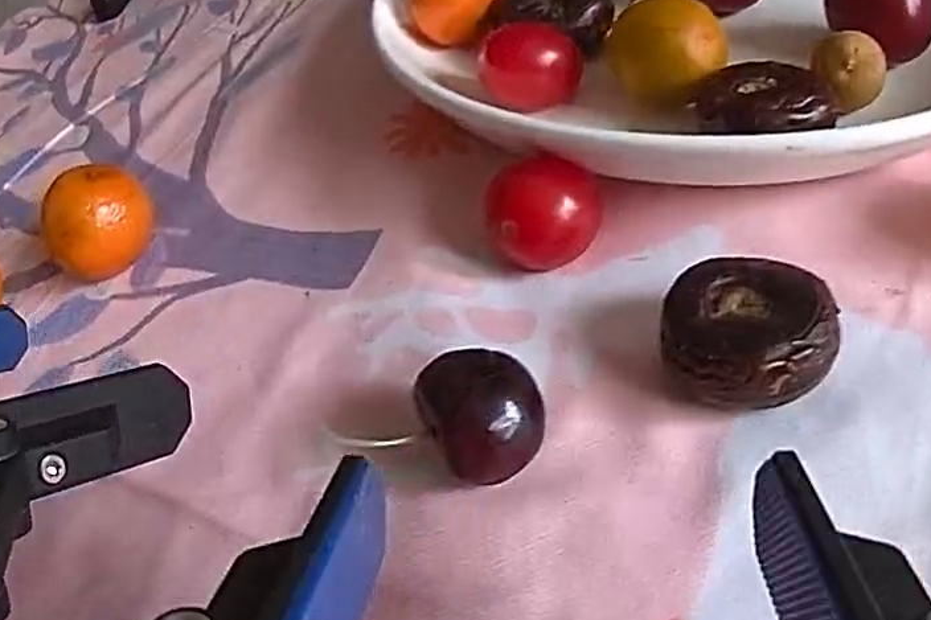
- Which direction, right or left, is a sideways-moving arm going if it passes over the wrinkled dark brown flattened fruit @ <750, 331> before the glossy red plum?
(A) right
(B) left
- (B)
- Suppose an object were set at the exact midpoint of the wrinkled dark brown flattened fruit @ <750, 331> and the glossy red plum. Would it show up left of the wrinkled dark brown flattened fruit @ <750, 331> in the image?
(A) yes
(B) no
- (A)
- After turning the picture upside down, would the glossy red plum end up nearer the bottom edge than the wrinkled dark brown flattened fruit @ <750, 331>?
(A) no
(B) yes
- (B)
